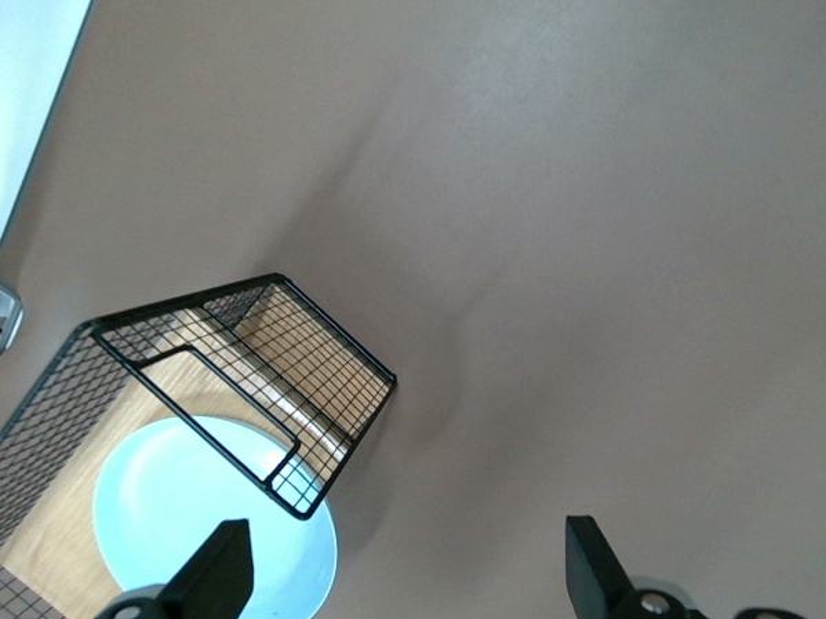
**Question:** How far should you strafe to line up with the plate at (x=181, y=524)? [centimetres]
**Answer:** Left: 18.5 cm.

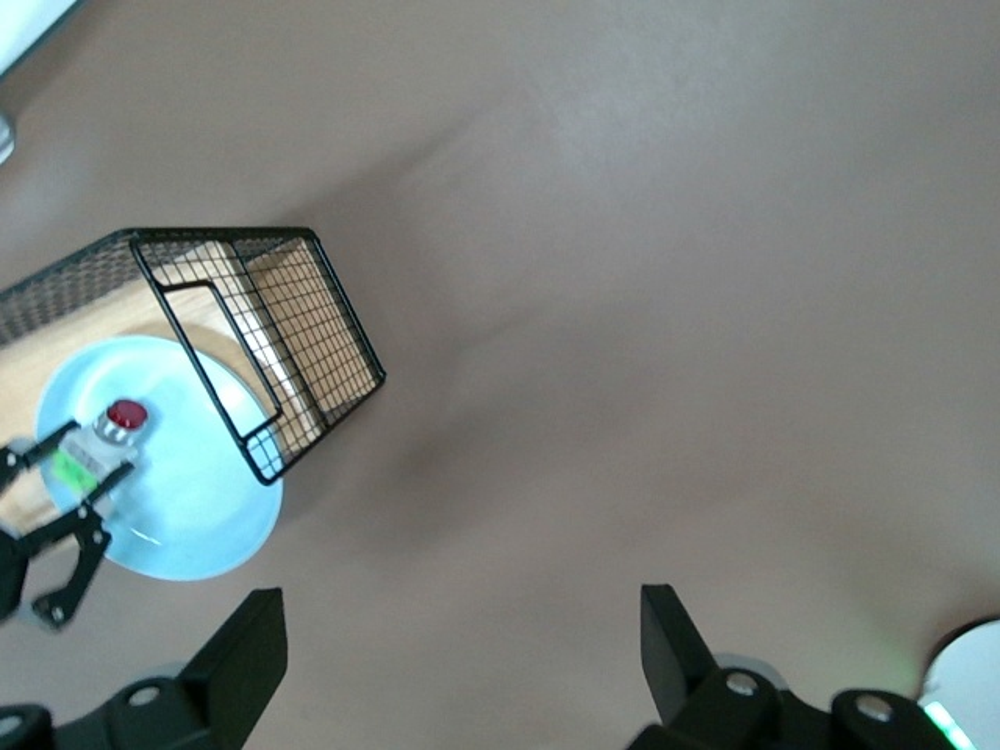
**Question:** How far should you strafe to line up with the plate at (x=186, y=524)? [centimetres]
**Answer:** Left: 22.7 cm.

